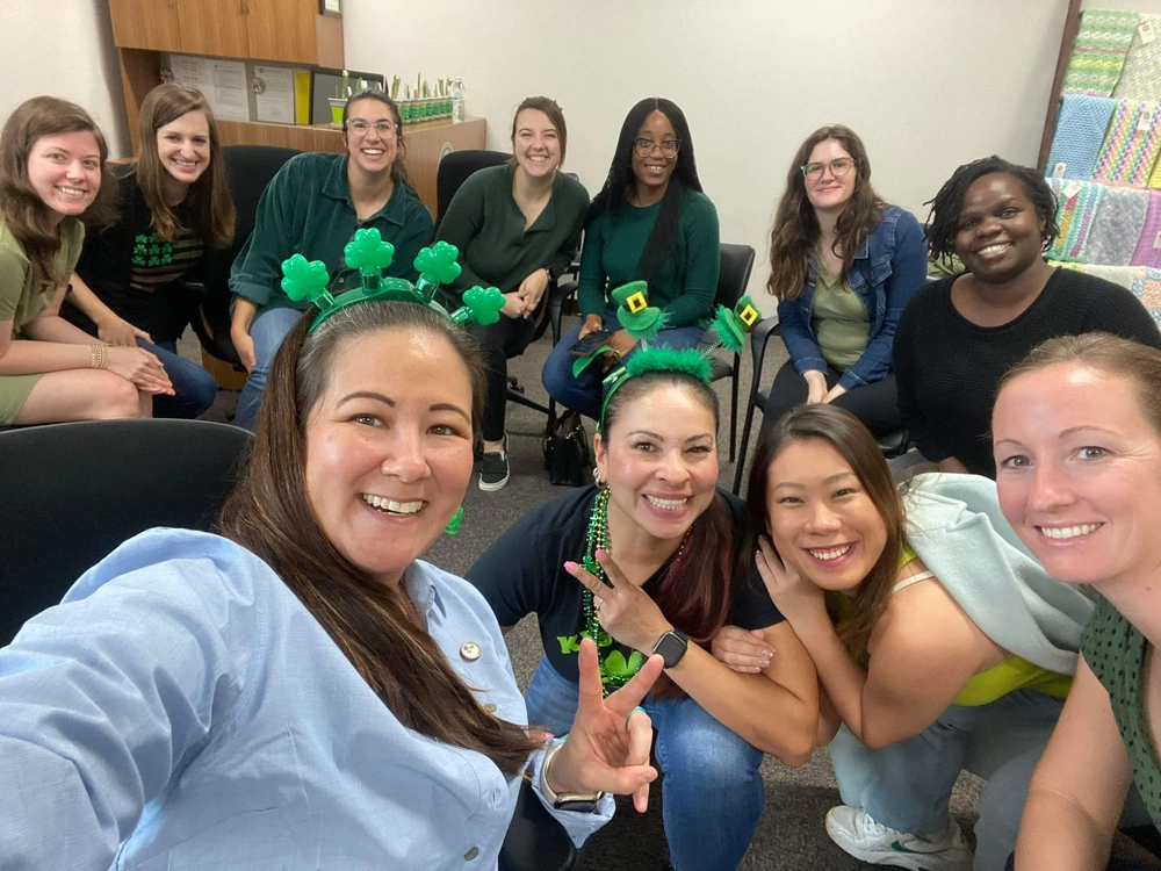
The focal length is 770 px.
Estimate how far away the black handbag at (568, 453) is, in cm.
294.3
